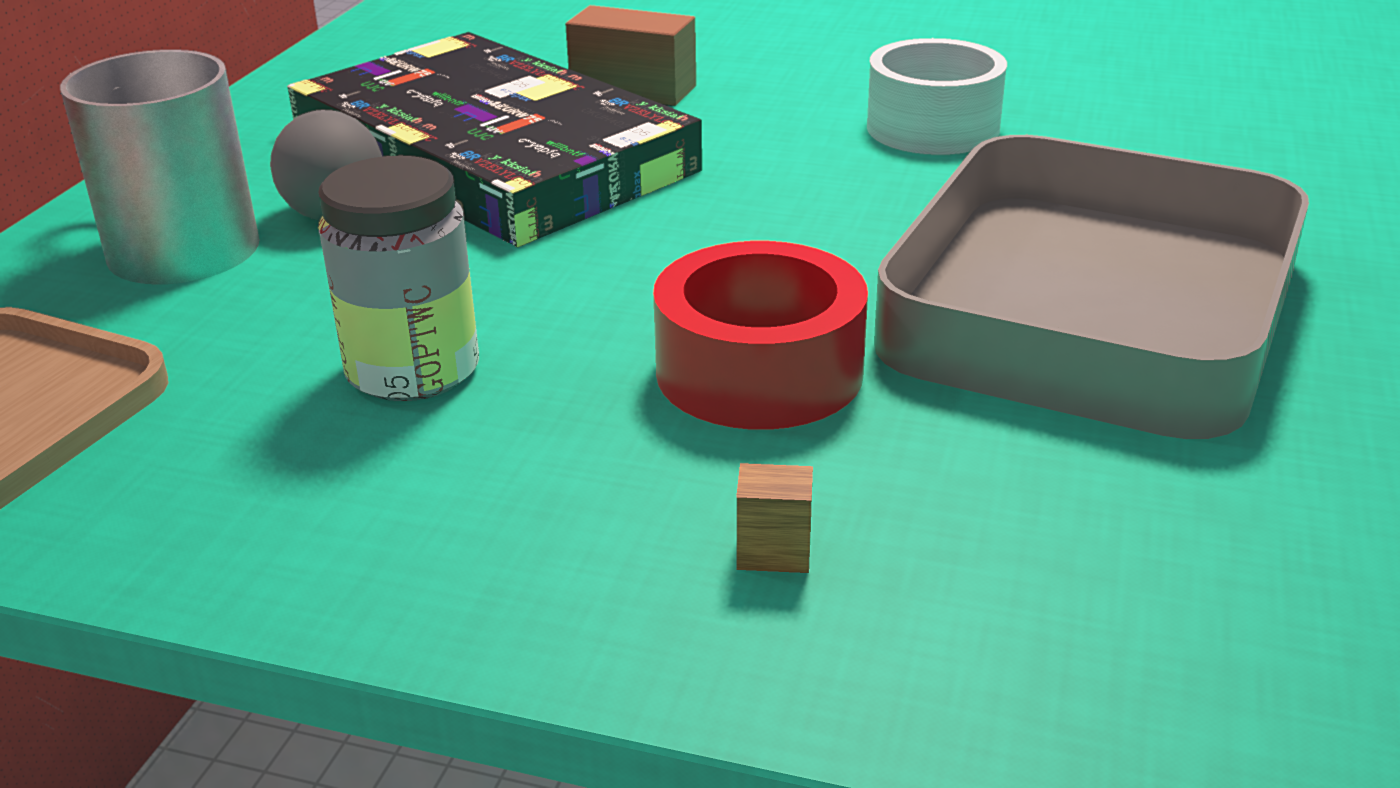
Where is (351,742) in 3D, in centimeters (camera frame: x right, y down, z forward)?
(-36.5, 36.5, 151.8)

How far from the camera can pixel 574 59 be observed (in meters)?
1.054

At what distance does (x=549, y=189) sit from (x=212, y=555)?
0.329m

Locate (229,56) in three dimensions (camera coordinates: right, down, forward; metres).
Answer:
(-0.475, -0.341, 1.462)

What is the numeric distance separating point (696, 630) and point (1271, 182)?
18.28 inches

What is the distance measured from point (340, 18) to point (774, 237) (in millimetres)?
548

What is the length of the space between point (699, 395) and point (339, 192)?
0.194 metres

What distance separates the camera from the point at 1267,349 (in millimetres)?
722

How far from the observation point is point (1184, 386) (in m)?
0.668

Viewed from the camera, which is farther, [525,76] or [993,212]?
[525,76]

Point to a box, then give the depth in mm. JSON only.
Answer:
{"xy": [512, 131], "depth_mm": 916}

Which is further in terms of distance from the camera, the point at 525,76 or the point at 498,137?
the point at 525,76

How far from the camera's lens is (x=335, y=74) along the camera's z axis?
1.007 meters

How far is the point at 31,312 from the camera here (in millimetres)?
776

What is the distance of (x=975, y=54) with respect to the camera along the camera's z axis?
1.001m

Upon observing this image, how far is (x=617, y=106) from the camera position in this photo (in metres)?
0.949

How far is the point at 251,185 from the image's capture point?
3.088 feet

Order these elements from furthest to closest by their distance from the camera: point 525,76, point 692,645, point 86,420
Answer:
point 525,76, point 86,420, point 692,645
